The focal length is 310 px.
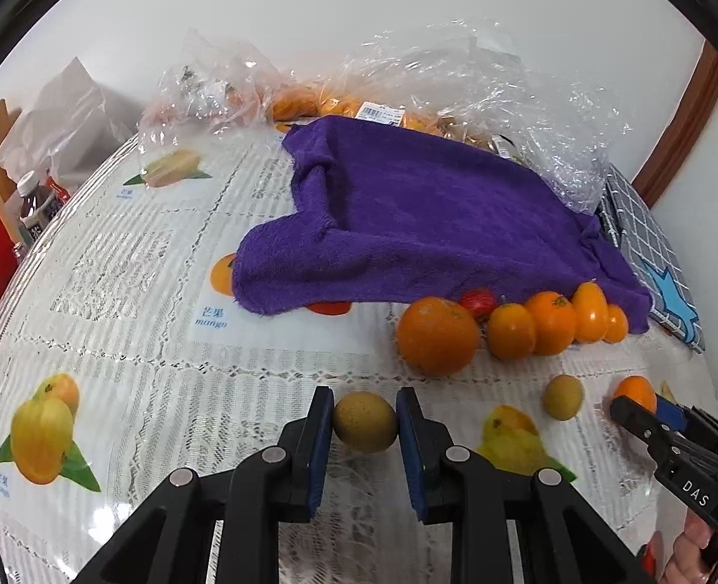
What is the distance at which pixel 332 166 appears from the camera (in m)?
0.207

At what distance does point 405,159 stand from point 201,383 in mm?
285

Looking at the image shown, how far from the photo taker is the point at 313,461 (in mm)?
71

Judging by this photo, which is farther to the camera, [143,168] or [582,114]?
[582,114]

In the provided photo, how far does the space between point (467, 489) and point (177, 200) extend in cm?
25.5

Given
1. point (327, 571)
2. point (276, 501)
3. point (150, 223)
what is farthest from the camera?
point (150, 223)

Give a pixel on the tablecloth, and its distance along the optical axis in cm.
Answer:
(118, 270), 15.3 cm

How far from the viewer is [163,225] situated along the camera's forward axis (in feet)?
0.608

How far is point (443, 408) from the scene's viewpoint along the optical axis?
0.142m

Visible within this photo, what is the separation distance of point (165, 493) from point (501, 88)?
515 millimetres

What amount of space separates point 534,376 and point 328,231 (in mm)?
152

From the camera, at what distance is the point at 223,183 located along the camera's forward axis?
0.229 meters

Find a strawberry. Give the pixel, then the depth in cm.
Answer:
[478, 302], 17.5 cm

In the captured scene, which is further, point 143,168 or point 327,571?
point 143,168

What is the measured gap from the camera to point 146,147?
0.209 meters

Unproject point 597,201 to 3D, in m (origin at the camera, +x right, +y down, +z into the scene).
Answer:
(0.305, -0.125, 0.297)

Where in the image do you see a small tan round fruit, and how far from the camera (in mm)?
(365, 422), 100 mm

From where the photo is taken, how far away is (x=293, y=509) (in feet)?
0.192

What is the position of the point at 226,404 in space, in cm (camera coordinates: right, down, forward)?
(-5.9, 4.9, 12.1)

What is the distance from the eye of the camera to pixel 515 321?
0.157 metres
